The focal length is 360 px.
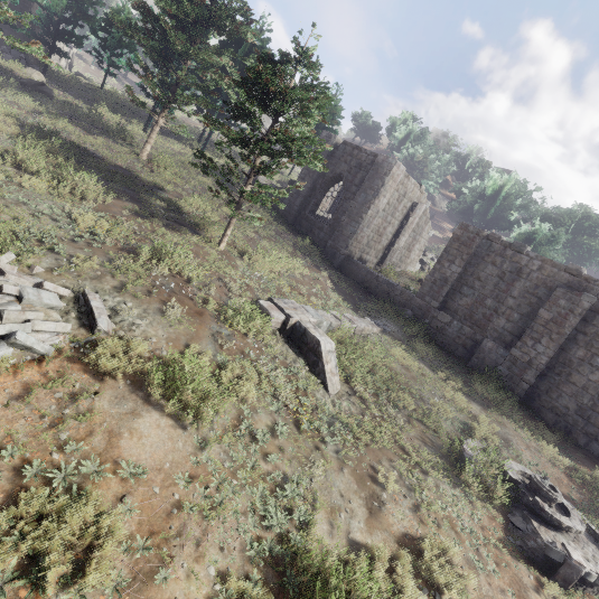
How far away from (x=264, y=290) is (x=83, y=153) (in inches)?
410

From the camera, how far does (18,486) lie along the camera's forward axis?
450 centimetres

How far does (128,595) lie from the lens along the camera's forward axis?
13.9 ft

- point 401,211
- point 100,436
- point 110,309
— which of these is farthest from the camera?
point 401,211

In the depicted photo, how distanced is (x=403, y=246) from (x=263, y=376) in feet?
68.2

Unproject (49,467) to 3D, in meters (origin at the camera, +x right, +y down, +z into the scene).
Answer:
(-3.32, 2.22, 4.84)

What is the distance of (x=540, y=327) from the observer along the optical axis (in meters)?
15.0

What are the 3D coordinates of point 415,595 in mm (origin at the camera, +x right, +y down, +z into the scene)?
(1958, 4949, 6215)

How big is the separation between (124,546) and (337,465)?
4566mm

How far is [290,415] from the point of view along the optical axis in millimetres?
8158

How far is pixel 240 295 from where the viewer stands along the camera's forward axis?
11.5m

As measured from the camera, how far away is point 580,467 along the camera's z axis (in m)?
12.4

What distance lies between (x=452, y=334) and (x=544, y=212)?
1799 inches

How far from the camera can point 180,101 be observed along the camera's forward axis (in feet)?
60.3

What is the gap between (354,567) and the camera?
19.4ft

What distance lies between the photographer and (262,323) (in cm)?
987

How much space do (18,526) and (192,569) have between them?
2.09m

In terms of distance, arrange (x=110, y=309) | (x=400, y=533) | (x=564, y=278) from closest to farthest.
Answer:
(x=400, y=533) → (x=110, y=309) → (x=564, y=278)

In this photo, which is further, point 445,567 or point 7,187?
point 7,187

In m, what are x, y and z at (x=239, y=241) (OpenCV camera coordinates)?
(-2.66, -2.59, 15.71)

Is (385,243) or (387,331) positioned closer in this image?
(387,331)

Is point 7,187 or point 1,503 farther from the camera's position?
point 7,187

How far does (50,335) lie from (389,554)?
23.2 ft
